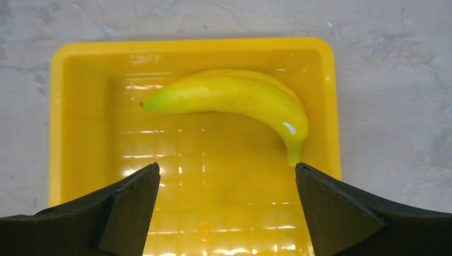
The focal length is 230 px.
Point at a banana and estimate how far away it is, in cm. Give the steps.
Location: (247, 97)
Endpoints: (172, 83), (306, 134)
Size in the image = √((306 - 172)² + (134 - 83)²) = 143 px
Actual size ≈ 12.6 cm
Depth = focal length × actual size / size in the image = 230 × 12.6 / 143 = 20.3 cm
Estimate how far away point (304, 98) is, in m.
0.236
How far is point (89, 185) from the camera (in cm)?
22.2
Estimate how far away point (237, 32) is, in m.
0.267
